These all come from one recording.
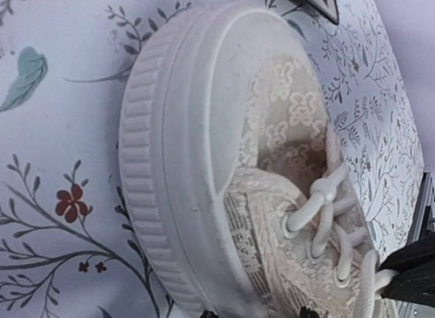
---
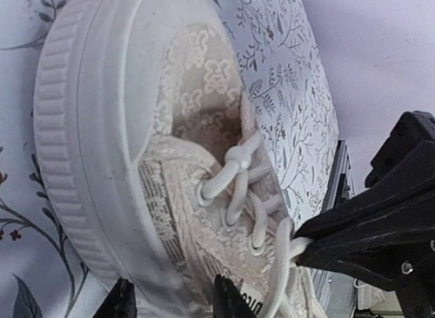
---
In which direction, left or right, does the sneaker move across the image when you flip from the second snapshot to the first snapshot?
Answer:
right
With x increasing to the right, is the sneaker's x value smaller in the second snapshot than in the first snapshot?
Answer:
yes
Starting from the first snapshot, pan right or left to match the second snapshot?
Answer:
right
